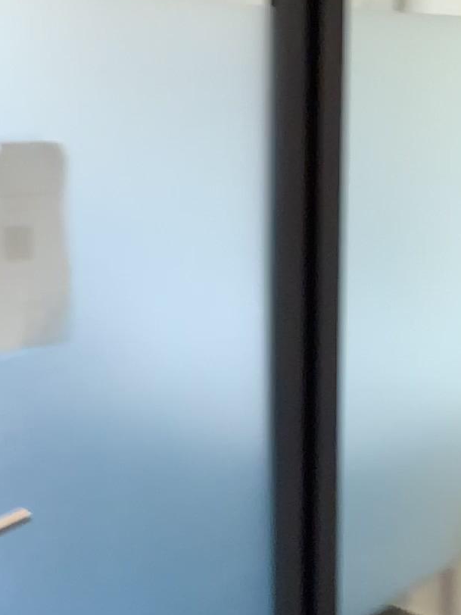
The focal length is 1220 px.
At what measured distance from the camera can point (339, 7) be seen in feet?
7.01

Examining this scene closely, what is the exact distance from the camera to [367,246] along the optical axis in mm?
2530

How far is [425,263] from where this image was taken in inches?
102

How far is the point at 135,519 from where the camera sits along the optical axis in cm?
196

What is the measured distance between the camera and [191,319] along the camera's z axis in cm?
200

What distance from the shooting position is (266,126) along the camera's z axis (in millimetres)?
2184

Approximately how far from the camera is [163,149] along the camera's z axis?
1871 mm

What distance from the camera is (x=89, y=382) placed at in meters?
1.83

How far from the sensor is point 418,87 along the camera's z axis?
279cm
